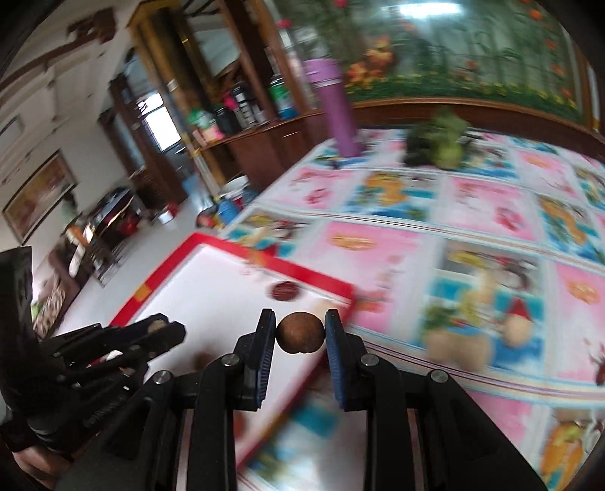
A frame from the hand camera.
How far away from the viewer does the round brown fruit at column 301, row 332 sit?
[A] 11.1cm
[B] 16.9cm
Answer: A
Now find how far point column 284, row 85 is from the round brown fruit at column 301, row 332.
[A] 40.6cm
[B] 281.1cm
[C] 77.4cm
[D] 147.5cm
Answer: D
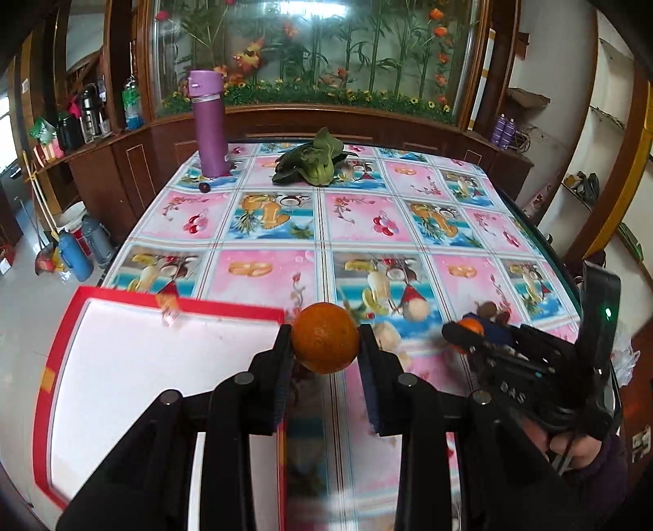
How far away from the viewer does the purple flask at column 210, row 127 sit?
[A] 37.3cm
[B] 25.5cm
Answer: A
Now find how far the small dark fruit at column 204, row 187 is from the purple flask at column 210, row 127.
[A] 11.7cm
[B] 7.7cm
[C] 17.7cm
Answer: A
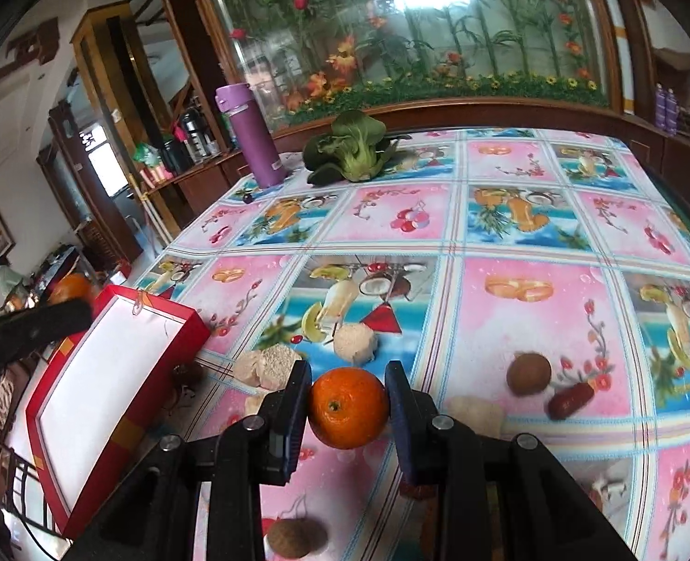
How far away from the viewer does the box at column 133, row 422 sit?
[A] 23.1cm
[B] 15.5cm
Answer: B
Now find how far the box at column 133, row 422 is from the red date at column 571, row 401.
[A] 42.4cm
[B] 28.7cm
[C] 19.5cm
Answer: B
